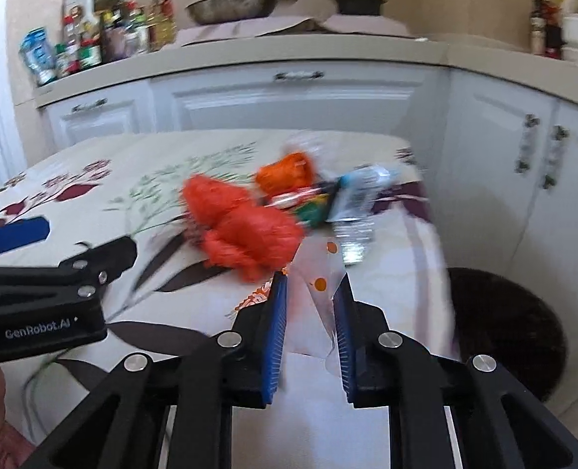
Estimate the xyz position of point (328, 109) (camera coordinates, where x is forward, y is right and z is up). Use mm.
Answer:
(734, 99, 319)

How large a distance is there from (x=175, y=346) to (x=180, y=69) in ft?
2.300

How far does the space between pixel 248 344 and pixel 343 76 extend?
750 millimetres

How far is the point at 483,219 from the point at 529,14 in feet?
2.476

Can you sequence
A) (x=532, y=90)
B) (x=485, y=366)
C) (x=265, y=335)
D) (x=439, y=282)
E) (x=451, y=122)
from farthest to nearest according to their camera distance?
(x=451, y=122) → (x=532, y=90) → (x=439, y=282) → (x=265, y=335) → (x=485, y=366)

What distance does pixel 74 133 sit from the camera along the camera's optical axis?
0.713 meters

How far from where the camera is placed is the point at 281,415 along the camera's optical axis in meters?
0.132

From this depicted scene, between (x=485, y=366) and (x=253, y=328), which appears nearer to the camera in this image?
(x=485, y=366)

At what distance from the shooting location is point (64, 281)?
98 mm

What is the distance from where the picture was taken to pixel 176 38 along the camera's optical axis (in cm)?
73.9

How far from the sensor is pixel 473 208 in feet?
2.223

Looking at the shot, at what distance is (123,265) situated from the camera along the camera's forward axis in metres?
0.139

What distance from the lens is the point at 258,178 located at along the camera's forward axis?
29.8 cm

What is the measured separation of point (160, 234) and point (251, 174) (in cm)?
14.4

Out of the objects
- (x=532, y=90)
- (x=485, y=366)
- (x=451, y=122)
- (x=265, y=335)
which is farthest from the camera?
(x=451, y=122)

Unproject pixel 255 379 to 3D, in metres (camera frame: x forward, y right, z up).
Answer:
(0.072, -0.009, -0.037)

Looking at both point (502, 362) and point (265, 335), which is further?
point (502, 362)

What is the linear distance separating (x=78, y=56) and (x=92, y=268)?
0.919 metres

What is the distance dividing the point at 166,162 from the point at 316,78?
0.455 metres

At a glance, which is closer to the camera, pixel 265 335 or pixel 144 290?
pixel 265 335

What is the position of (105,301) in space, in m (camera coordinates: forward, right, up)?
(0.196, -0.137, -0.052)

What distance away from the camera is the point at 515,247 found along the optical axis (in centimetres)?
51.9

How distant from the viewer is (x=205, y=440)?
49 mm
